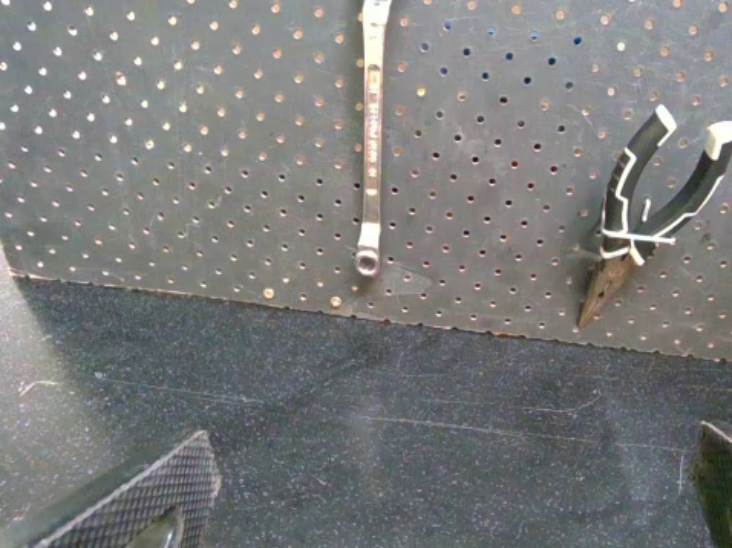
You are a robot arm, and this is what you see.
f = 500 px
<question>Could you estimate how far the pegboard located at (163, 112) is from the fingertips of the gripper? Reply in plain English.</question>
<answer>Distance from the claw tips to the pegboard located at (163, 112) is estimated at 327mm.</answer>
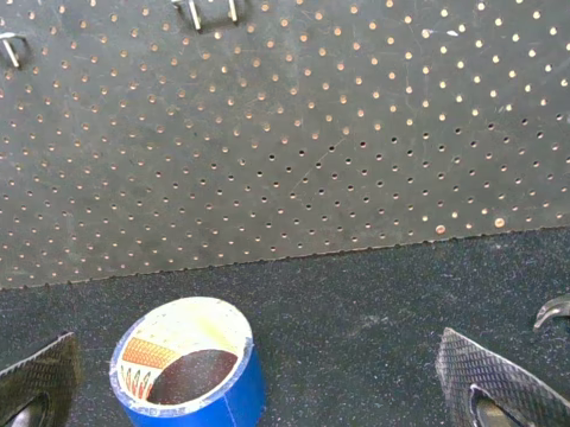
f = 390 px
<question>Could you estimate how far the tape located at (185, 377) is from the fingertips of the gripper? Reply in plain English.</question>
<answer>Distance from the claw tips to the tape located at (185, 377) is estimated at 200mm.</answer>
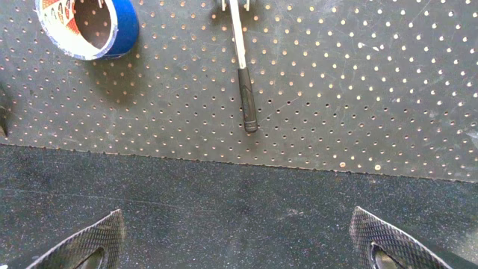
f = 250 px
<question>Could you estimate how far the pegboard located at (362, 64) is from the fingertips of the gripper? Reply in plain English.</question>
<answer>Distance from the claw tips to the pegboard located at (362, 64) is estimated at 275mm.</answer>
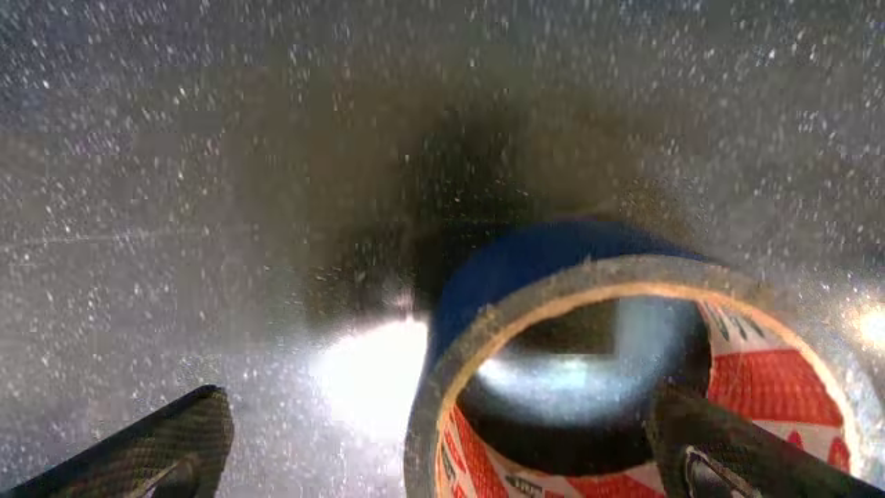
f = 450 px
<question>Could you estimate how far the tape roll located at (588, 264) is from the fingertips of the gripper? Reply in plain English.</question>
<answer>Distance from the claw tips to the tape roll located at (588, 264) is estimated at 44mm.</answer>
